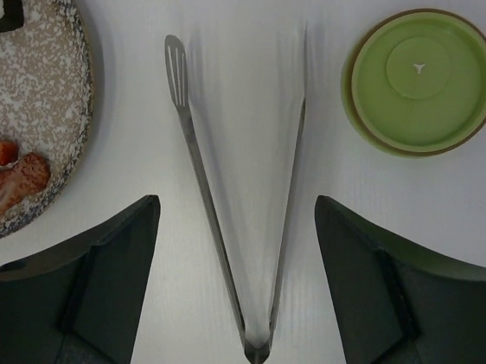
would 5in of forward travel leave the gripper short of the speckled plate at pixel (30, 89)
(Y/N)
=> Y.
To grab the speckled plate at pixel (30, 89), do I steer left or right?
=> left
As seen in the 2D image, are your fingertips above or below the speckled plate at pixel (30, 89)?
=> Below.
